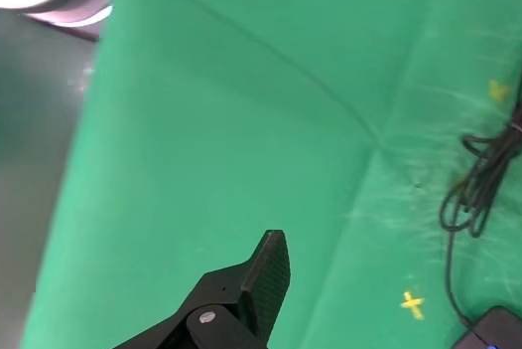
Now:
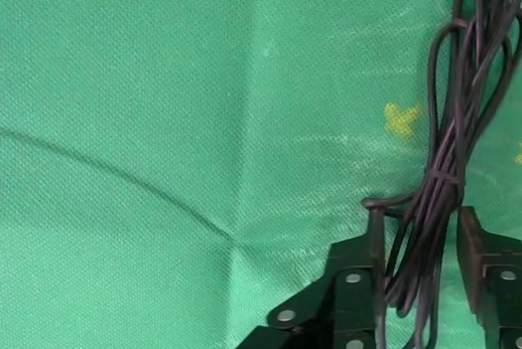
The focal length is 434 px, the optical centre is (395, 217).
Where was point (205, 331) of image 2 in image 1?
[342, 203]
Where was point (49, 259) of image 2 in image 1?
[263, 130]
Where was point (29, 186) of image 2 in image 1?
[269, 81]
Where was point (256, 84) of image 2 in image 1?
[419, 50]
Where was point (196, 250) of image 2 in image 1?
[354, 146]
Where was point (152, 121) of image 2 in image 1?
[353, 58]
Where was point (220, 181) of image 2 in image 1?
[381, 105]
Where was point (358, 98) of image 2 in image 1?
[475, 72]
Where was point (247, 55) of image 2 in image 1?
[419, 31]
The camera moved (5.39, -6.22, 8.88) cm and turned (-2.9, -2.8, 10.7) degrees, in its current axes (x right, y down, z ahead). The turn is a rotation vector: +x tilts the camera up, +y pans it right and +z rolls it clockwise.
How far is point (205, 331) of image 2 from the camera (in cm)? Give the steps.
Match in image 1: (342, 203)
Lens distortion: small
With the camera's turn undone = (342, 203) rotated by (2.9, 2.8, -10.7) degrees = (359, 189)
Disparity in x = 359 - 205 = 154 px
Pixels from centre = 359 - 395 = -36 px
Depth = (focal length × move right - pixels from centre × move ahead) / disparity = (434 × 5.39 - (-36) × 8.88) / 154 = (2339.26 - (-319.68)) / 154 = 2658.94 / 154 = 17.3 cm
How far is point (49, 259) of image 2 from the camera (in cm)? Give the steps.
Match in image 1: (263, 130)
Lens distortion: too large to triangulate
Depth by eye ≈ 15.4 cm
